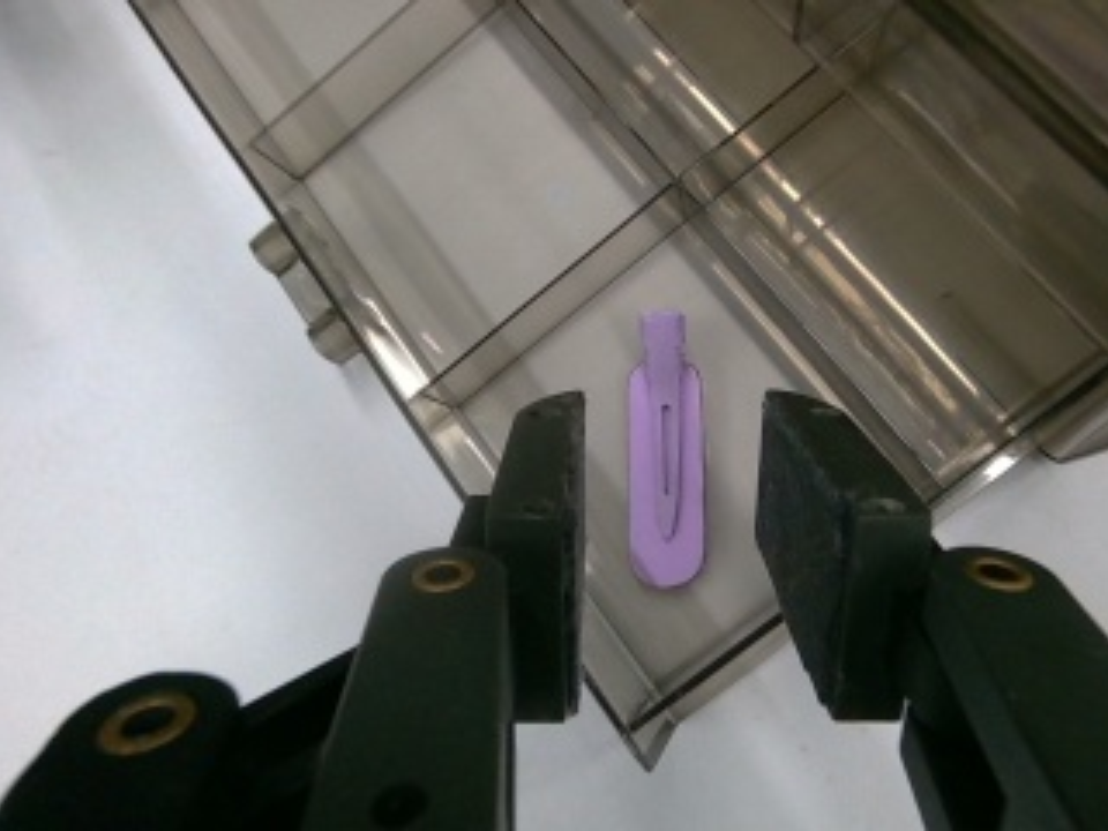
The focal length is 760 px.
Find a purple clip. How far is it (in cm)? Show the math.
Location: (663, 389)
Opposite edges: (661, 313), (668, 586)
Size in the image = √((668 - 661)² + (586 - 313)²) = 273 px
Actual size ≈ 5.3 cm
Distance = focal length × actual size / size in the image = 760 × 5.3 / 273 = 14.8 cm
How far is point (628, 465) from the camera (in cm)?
15.0
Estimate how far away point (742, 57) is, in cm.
16.3
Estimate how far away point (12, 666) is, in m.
0.17
